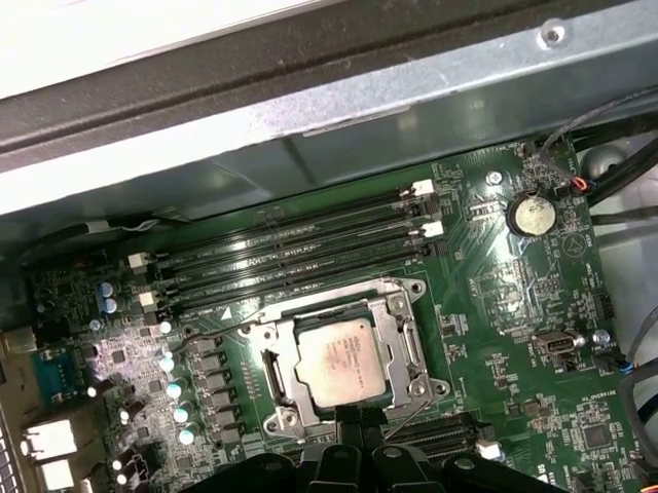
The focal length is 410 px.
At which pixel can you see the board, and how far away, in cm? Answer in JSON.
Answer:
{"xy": [492, 298], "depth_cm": 21.3}

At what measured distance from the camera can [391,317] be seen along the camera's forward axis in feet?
0.686

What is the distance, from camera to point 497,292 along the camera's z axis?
0.213m

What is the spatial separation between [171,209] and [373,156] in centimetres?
9.5

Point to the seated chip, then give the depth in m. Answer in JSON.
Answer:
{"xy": [342, 361], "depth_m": 0.211}

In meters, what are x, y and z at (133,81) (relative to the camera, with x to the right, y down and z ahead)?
(-0.032, -0.028, 0.067)

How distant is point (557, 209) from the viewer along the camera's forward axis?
21.0 centimetres

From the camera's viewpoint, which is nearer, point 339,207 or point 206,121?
point 206,121

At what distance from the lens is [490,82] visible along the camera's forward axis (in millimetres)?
67

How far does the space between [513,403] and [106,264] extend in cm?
23.4

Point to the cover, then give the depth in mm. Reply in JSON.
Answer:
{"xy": [402, 337], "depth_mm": 210}

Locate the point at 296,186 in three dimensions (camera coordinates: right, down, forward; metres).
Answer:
(-0.015, -0.031, 0.190)

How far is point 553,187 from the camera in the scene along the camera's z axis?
0.686 ft

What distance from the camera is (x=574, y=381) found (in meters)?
0.213

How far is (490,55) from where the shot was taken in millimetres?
65

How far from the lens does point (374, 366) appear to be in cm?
21.0

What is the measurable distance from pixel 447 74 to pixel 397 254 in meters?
0.151

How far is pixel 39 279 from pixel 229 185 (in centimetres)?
14.7
